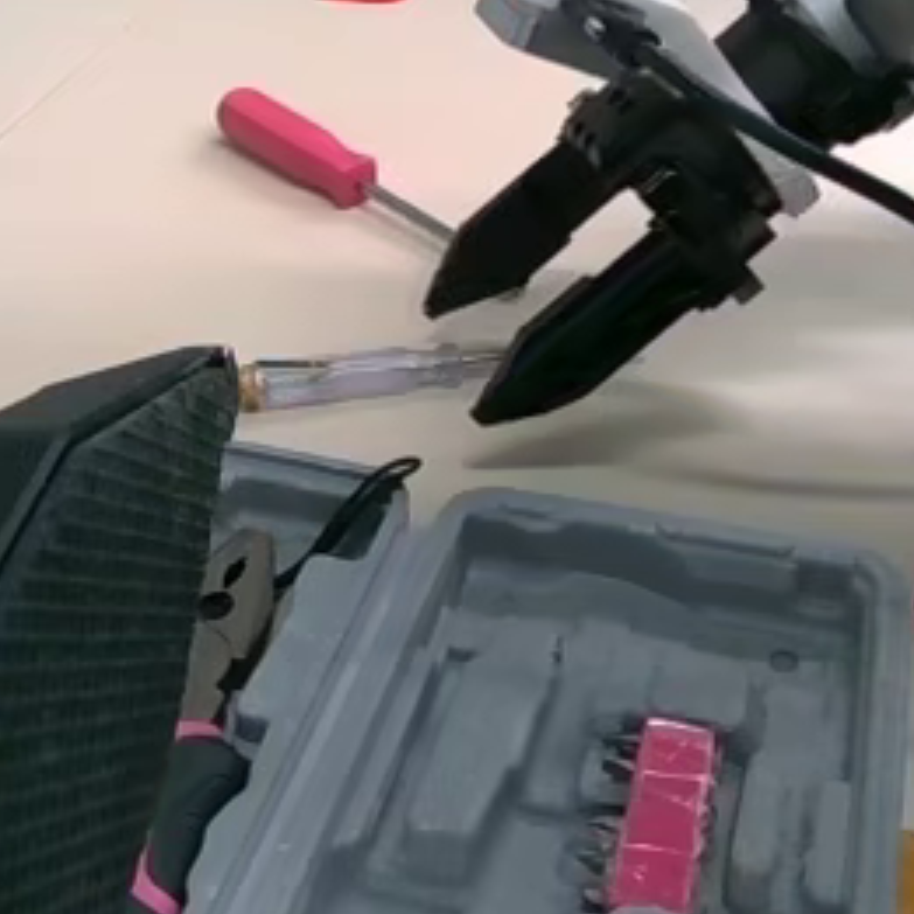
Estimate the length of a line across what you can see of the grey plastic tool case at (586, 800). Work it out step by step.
Real span: about 14.2 cm
Edge pixels: (239, 800), (898, 800)
Apparent span = 898 - 239 = 659 px
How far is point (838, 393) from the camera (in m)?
0.43
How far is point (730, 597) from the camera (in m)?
0.35
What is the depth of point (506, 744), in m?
0.31
